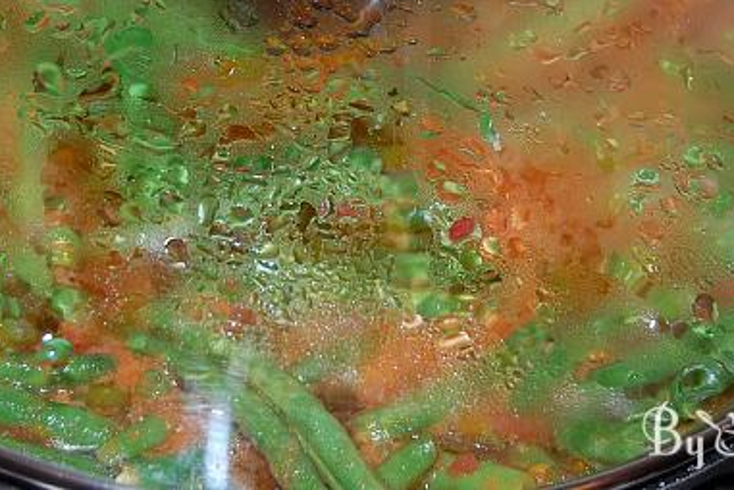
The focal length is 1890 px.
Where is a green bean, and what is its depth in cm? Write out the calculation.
Pixel: (447, 388)
Endpoints: (365, 436), (548, 332)
Apparent size = sqrt((548 - 365)**2 + (436 - 332)**2) = 210 px
Actual size ~ 4.8 cm
Distance from the camera = focal length * actual size / apparent size = 1890 * 4.8 / 210 = 43.2 cm
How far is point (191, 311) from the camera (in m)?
0.434
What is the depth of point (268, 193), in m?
0.448
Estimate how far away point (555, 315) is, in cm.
44.7
